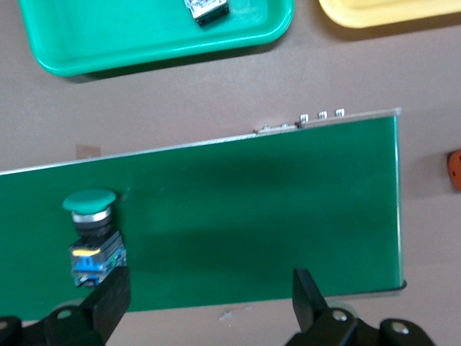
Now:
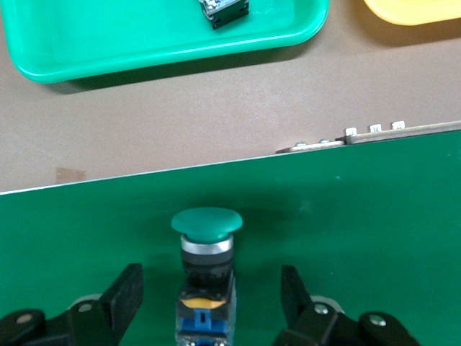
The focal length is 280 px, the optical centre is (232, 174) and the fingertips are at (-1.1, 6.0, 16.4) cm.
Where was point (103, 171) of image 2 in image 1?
[114, 147]
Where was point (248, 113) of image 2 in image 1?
[230, 98]
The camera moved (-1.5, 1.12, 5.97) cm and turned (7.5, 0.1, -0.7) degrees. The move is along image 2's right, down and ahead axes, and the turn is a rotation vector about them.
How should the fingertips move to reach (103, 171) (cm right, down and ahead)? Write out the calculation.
Same point in image 1: (114, 147)
Lens distortion: small
With the camera's turn undone = (114, 147) rotated by (-7.5, -0.1, 0.7) degrees = (114, 182)
Parallax in x = 114 − 103 = 11 px
Pixels from centre = 114 − 232 = -118 px
Depth = (focal length × move right − pixels from centre × move ahead) ÷ parallax = (280 × (-1.5) − (-118) × 5.97) ÷ 11 = (-420 − (-704.46)) ÷ 11 = 284.46 ÷ 11 = 25.9 cm
Right of the camera = (x − centre x) × depth ÷ focal length = (103 − 232) × 25.9 ÷ 280 = -11.9 cm
Down from the camera = (y − centre y) × depth ÷ focal length = (171 − 174) × 25.9 ÷ 280 = -0.3 cm
From the fingertips = (right, down, depth) − fingertips = (-11.9, -0.3, 25.9) − (-1.1, 6.0, 16.4) = (-10.8, -6.3, 9.5) cm
Is that point where the fingertips would close? no
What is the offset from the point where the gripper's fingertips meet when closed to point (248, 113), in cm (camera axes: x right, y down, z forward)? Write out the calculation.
Same point in image 1: (230, 98)
Lens distortion: small
With the camera's turn undone = (230, 98) rotated by (-7.5, -0.1, 0.7) degrees = (230, 136)
Parallax in y = 136 − 113 = 23 px
Pixels from centre = 136 − 174 = -38 px
Depth = (focal length × move down − pixels from centre × move ahead) ÷ parallax = (280 × 1.12 − (-38) × 5.97) ÷ 23 = (313.6 − (-226.86)) ÷ 23 = 540.46 ÷ 23 = 23.5 cm
Right of the camera = (x − centre x) × depth ÷ focal length = (248 − 232) × 23.5 ÷ 280 = 1.3 cm
Down from the camera = (y − centre y) × depth ÷ focal length = (113 − 174) × 23.5 ÷ 280 = -5.1 cm
From the fingertips = (right, down, depth) − fingertips = (1.3, -5.1, 23.5) − (-1.1, 6.0, 16.4) = (2.4, -11.1, 7.1) cm
Is that point where the fingertips would close? no
